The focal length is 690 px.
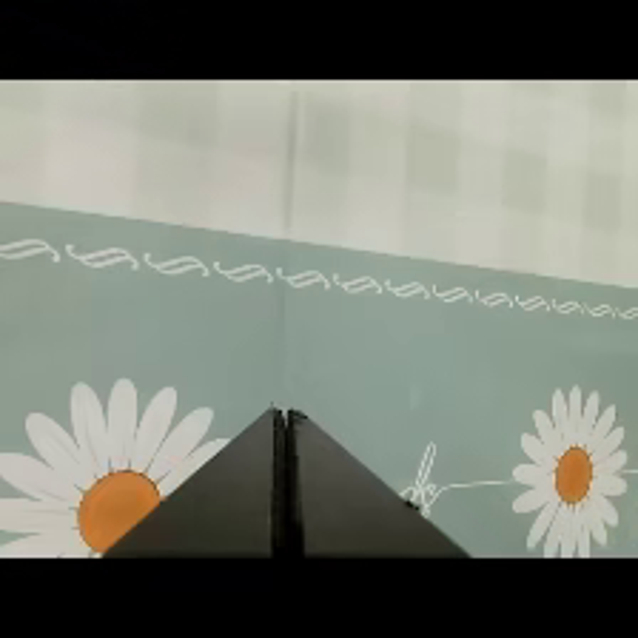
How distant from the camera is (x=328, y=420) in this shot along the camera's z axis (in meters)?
0.364

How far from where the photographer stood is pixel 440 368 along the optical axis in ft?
1.323

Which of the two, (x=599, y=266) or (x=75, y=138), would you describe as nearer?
(x=75, y=138)

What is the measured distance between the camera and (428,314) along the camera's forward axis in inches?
15.71

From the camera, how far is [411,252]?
1.287ft

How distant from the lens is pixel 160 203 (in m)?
0.315

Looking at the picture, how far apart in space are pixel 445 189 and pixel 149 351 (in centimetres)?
20.3

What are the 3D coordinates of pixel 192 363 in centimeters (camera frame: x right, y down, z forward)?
(-5.0, 1.6, 32.4)

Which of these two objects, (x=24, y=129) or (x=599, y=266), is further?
(x=599, y=266)

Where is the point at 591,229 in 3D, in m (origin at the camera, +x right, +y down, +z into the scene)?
(0.202, -0.070, 0.472)

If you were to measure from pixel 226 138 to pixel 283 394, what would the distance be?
5.12 inches

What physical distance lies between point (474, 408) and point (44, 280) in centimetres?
25.9

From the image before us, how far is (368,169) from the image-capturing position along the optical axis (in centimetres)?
37.6

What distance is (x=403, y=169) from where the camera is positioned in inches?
15.28

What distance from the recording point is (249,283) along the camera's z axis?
0.339 metres

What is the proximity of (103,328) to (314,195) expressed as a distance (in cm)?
13.0

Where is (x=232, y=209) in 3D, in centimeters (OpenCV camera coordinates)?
(-3.2, -5.9, 33.4)

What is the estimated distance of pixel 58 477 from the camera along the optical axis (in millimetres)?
292

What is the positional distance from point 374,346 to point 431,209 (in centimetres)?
8.9

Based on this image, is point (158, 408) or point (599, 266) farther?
point (599, 266)

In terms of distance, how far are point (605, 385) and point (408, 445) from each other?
0.179m
